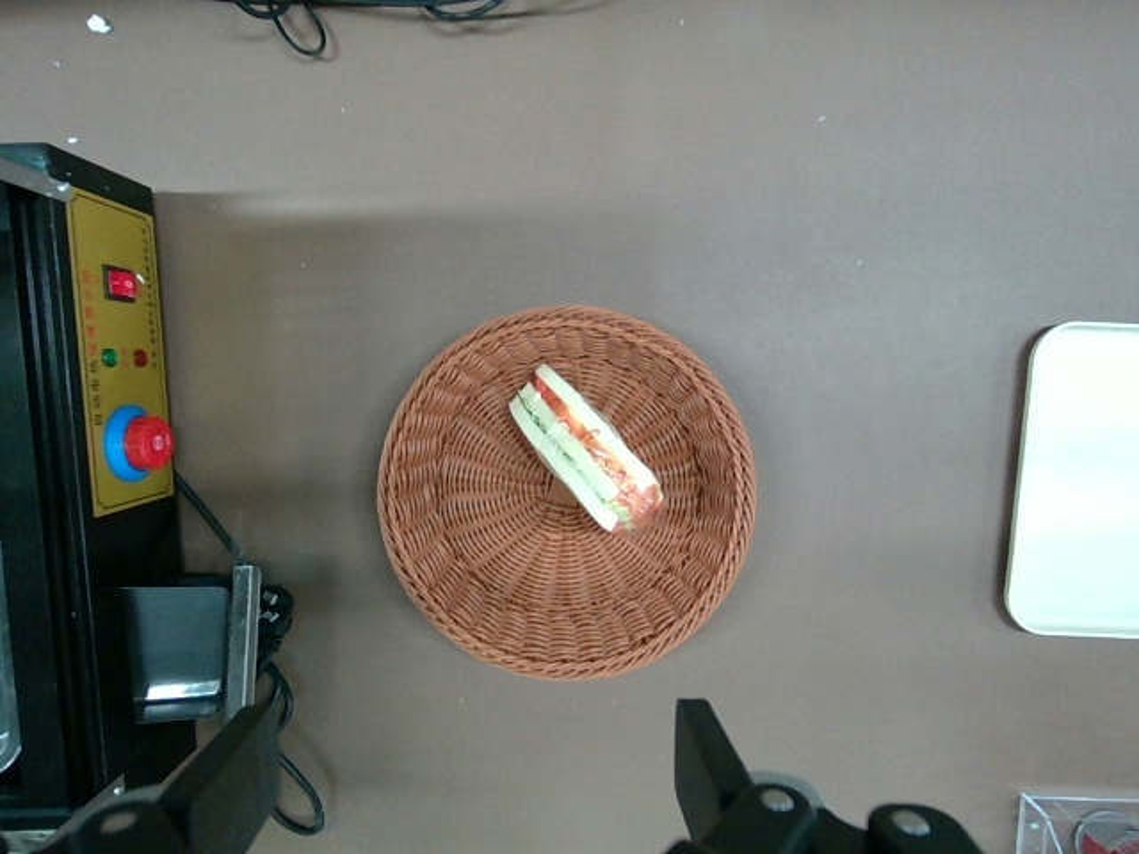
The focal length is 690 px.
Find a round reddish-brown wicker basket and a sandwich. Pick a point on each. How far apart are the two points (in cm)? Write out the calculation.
Round reddish-brown wicker basket: pixel (483, 570), depth: about 58.0 cm
Sandwich: pixel (588, 451), depth: about 49.0 cm
Difference across the image: about 13.4 cm
Depth difference = 58.0 - 49.0 = 9.0 cm
Total distance = sqrt(difference across the image^2 + depth difference^2) = sqrt(13.4^2 + 9.0^2) = 16.1 cm
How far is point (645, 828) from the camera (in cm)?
61.4
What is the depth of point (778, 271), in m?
0.570
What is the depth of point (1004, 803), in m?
0.606
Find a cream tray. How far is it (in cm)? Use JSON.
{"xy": [1079, 479], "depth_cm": 57.9}
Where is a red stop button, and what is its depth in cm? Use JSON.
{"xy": [150, 443], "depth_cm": 51.6}
